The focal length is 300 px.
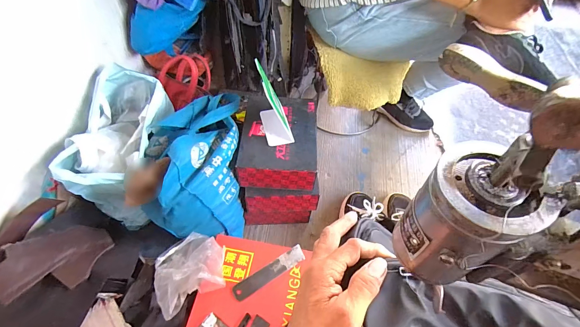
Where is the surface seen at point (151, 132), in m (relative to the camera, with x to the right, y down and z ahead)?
(-0.297, -0.065, 0.639)

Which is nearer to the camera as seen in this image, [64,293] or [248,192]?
[64,293]

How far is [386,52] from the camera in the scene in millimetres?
700

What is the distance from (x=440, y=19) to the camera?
2.030 feet

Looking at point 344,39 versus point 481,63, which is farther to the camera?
point 344,39

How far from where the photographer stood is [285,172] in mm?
606

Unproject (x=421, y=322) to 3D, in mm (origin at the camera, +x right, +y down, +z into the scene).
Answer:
(120, 145, 273)

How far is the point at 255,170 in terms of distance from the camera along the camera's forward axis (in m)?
0.604

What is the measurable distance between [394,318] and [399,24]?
1.919ft

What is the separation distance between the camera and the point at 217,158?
0.575m

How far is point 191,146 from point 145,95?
0.183 m

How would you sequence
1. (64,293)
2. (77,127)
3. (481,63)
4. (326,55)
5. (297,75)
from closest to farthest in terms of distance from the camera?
(64,293) → (481,63) → (77,127) → (326,55) → (297,75)

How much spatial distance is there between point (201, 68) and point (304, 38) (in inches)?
11.46

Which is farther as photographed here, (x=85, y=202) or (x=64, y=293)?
(x=85, y=202)

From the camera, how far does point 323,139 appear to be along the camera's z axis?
906mm

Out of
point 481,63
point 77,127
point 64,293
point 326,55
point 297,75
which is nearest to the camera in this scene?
point 64,293

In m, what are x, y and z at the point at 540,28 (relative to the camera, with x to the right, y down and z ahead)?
(0.983, -0.530, 1.171)

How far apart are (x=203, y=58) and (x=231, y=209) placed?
40.2 cm

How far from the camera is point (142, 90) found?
0.631m

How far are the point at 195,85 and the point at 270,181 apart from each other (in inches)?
12.66

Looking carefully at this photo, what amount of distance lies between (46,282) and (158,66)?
54.9cm

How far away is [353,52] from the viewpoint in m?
0.715

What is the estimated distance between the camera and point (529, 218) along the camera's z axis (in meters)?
0.149
